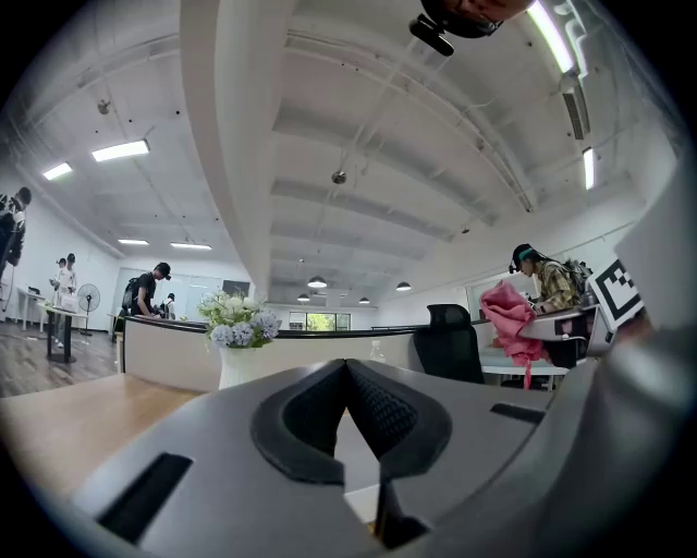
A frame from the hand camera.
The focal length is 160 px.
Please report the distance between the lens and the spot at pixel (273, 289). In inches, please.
about 231.2in

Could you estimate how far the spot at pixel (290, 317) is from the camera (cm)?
about 574.9cm

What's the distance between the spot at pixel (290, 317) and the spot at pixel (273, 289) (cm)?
about 122.8cm

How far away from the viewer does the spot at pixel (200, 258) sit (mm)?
about 4220mm

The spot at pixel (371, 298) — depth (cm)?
about 663.2cm

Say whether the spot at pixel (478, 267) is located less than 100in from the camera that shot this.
no

